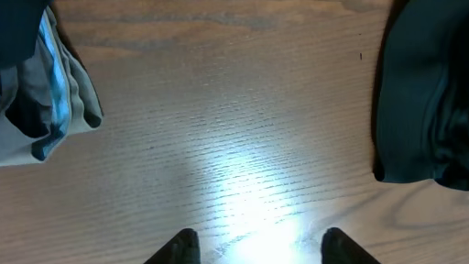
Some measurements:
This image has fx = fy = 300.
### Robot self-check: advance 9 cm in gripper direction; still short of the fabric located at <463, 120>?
Yes

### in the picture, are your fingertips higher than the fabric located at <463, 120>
No

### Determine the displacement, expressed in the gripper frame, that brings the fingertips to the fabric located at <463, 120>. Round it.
Right by 19 cm, down by 4 cm, forward by 19 cm

